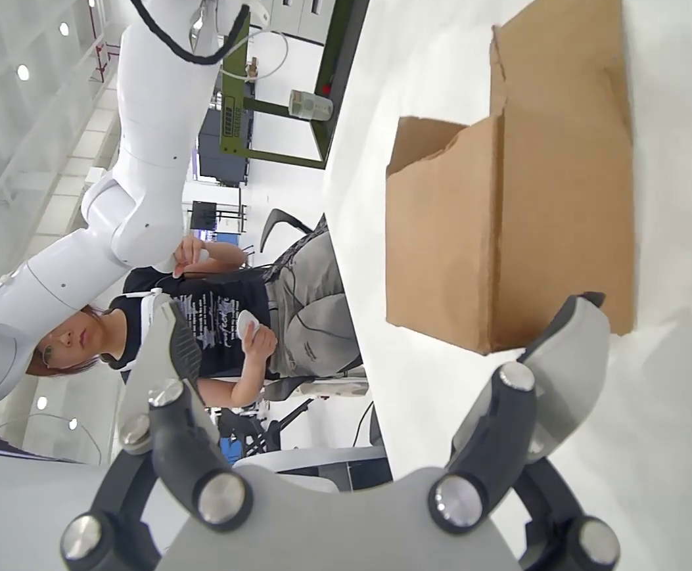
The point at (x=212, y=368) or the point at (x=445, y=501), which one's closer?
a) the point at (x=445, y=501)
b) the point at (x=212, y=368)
a
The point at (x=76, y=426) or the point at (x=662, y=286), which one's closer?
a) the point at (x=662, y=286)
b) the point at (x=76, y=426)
a
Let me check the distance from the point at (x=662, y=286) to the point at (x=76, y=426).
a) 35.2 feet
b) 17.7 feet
b
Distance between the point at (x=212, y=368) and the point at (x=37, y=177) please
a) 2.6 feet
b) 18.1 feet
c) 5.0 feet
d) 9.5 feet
b
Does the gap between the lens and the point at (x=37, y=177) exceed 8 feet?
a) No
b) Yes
b
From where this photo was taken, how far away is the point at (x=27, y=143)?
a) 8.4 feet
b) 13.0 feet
b
